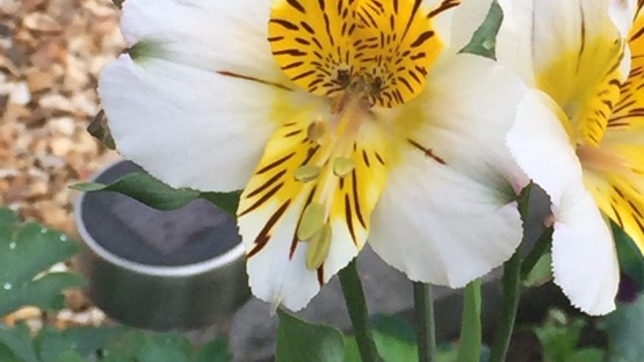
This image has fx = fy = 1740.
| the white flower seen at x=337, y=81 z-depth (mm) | 285 |
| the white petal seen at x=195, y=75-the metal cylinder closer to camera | white petal |
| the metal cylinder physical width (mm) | 57 |
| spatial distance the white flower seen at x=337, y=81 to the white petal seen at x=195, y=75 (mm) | 27 |
